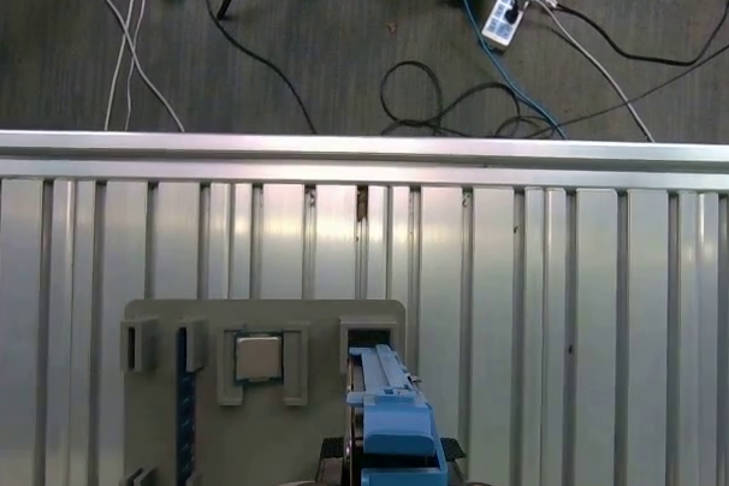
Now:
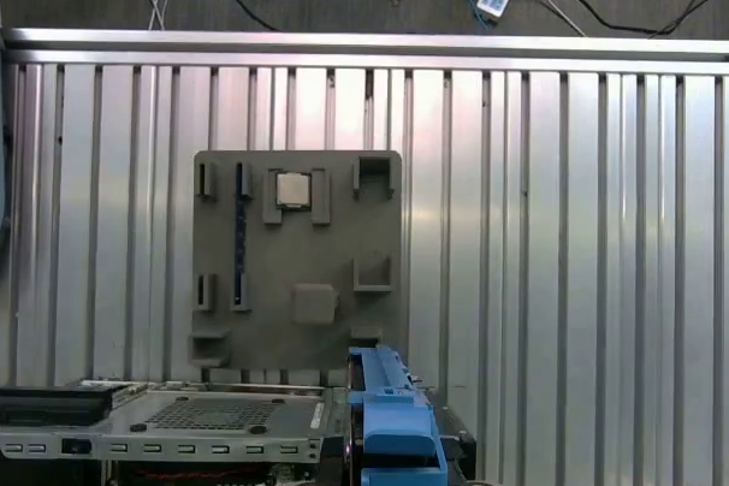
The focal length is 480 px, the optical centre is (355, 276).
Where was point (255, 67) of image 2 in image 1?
[208, 182]
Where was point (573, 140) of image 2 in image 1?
[634, 279]
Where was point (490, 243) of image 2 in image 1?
[523, 420]
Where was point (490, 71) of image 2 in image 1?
[524, 188]
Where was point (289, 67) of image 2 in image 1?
[253, 183]
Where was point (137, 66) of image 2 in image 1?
[49, 180]
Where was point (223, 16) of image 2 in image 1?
[201, 43]
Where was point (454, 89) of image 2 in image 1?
[476, 211]
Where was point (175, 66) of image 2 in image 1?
[99, 180]
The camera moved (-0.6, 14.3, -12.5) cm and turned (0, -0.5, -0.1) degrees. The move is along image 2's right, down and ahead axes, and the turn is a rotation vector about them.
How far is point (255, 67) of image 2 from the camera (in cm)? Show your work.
In image 1: (208, 182)
Lens distortion: small
Corrected for the turn = (208, 182) rotated by (0, 0.5, 0.1) degrees = (213, 182)
Disparity in y = 182 - 67 = 115 px
Pixels from centre = 182 - 276 = -94 px
Depth = (focal length × move down - pixels from centre × move ahead) / disparity = (480 × 14.3 - (-94) × (-12.5)) / 115 = (6864 - 1175) / 115 = 5689 / 115 = 49.5 cm
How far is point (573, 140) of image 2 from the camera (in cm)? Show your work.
In image 1: (634, 279)
Lens distortion: small
Corrected for the turn = (634, 279) rotated by (0, 0.5, 0.1) degrees = (640, 280)
Disparity in y = 280 - 140 = 140 px
Pixels from centre = 280 - 276 = 4 px
Depth = (focal length × move down - pixels from centre × move ahead) / disparity = (480 × 14.3 - 4 × (-12.5)) / 140 = (6864 - (-50)) / 140 = 6914 / 140 = 49.4 cm
